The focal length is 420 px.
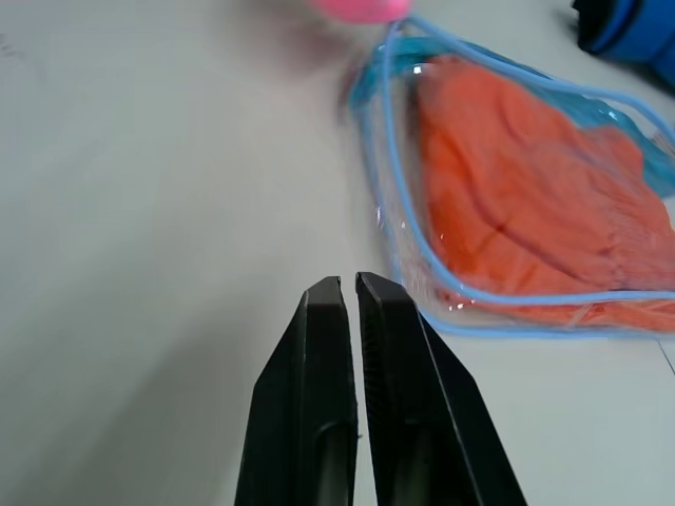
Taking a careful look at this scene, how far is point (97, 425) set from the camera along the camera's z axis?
11.3cm

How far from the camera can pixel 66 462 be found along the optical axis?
4.18 inches

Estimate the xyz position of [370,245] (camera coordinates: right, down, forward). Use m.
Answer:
(0.017, -0.003, 0.180)

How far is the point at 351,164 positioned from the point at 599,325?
0.143 m

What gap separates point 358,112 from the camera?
224 mm

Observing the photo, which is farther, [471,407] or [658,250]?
[658,250]

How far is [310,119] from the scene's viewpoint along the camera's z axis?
20.9cm

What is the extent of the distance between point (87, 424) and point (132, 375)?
1.6 centimetres

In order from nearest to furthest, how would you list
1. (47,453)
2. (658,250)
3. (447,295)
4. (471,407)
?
(471,407) → (47,453) → (447,295) → (658,250)

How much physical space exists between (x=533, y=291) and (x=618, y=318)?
0.059 meters

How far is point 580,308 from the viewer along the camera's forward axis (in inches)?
7.67

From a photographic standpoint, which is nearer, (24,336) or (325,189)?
(24,336)

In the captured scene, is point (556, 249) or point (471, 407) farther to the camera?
point (556, 249)

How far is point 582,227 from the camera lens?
0.697ft

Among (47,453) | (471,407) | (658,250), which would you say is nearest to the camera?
(471,407)

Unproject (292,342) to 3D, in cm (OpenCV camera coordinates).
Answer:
(-0.7, 1.6, 7.2)

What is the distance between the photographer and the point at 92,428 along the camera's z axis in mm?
112

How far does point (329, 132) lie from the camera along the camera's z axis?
0.686ft

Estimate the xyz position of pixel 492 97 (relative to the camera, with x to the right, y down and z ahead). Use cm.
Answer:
(9.1, -8.8, 23.7)

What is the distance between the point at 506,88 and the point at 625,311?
0.140 meters

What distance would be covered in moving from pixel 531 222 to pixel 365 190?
8.3 cm

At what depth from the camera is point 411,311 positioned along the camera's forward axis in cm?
7.5
